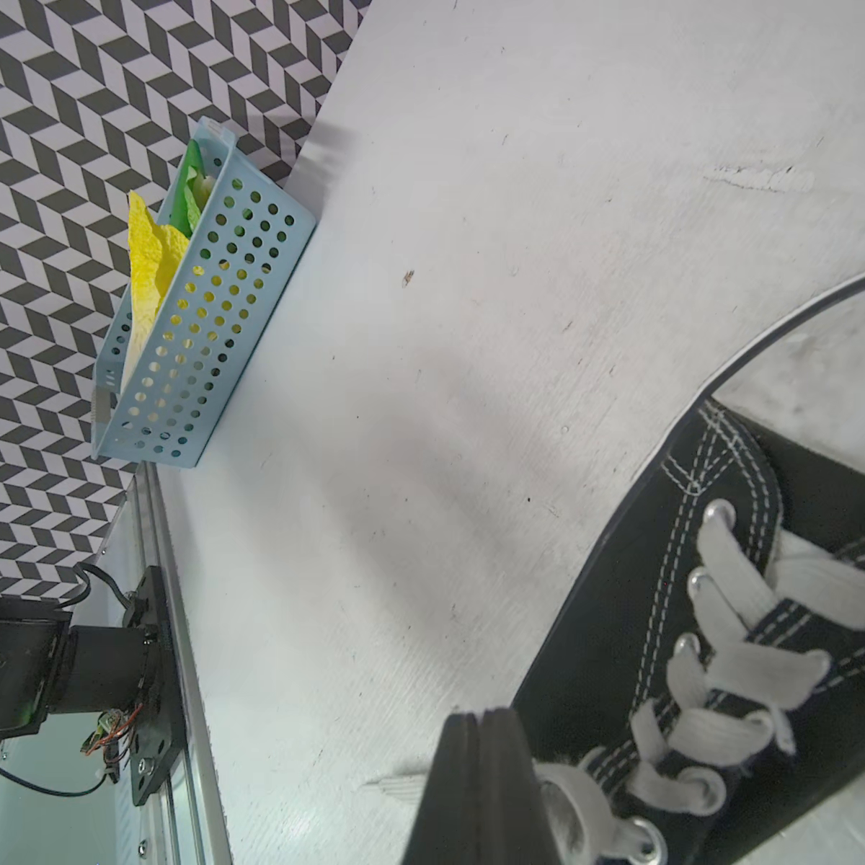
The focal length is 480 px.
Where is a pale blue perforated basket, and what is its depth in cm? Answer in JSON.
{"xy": [157, 412], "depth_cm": 42.7}
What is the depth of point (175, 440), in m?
0.445
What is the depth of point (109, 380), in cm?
56.0
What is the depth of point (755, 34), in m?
0.190
